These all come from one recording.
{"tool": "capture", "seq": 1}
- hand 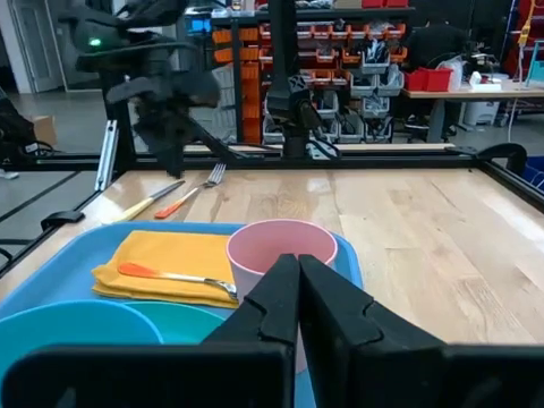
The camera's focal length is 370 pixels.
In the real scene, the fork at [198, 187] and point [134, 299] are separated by 0.32 m, point to point.
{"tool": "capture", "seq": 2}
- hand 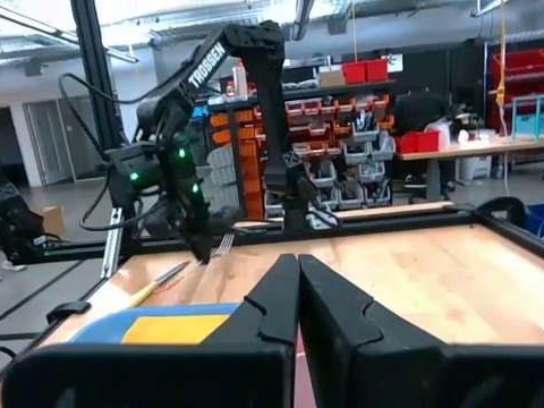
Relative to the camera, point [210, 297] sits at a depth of 0.56 m.
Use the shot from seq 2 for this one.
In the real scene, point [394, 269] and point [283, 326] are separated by 0.57 m, point to point.
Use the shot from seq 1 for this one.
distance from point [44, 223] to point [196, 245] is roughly 0.27 m
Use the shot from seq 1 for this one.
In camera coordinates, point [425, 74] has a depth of 2.36 m.
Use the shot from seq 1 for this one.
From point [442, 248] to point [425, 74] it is 2.22 m.
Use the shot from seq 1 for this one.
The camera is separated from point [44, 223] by 0.54 m.
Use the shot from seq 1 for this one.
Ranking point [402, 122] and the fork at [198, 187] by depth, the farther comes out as point [402, 122].
